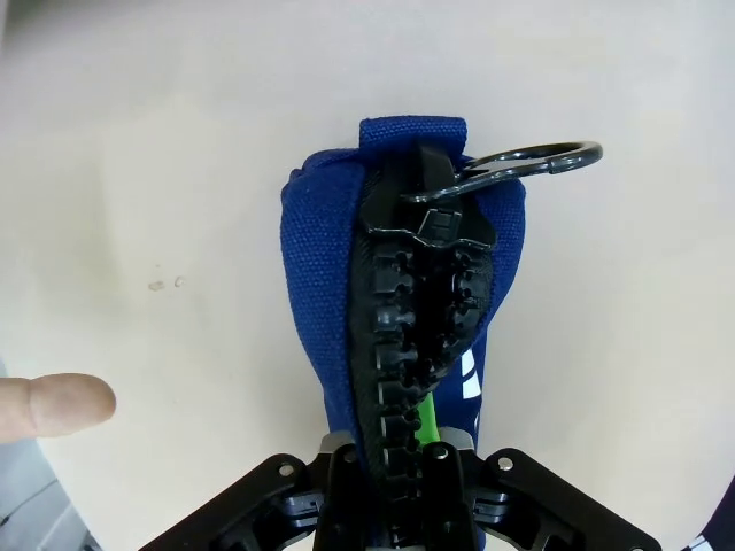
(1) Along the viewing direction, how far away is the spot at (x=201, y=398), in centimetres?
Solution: It's roughly 21.6 cm from the lens.
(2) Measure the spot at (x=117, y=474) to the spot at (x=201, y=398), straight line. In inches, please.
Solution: My estimate is 4.7 in.
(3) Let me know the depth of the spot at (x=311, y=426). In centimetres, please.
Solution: 21.9 cm, roughly.
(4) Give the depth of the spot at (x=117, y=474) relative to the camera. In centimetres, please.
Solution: The spot at (x=117, y=474) sits about 24.2 cm away.
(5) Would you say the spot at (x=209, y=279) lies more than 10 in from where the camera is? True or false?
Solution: false
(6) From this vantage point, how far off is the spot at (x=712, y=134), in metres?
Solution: That's 0.160 m.
